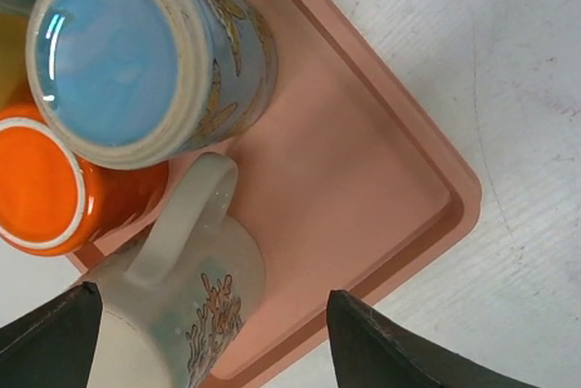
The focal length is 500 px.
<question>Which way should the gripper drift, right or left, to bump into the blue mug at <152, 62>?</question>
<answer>Left</answer>
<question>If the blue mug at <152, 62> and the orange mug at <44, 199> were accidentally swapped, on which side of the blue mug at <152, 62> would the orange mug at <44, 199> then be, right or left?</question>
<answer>Right</answer>
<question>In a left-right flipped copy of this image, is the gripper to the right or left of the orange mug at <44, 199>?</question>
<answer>Left</answer>
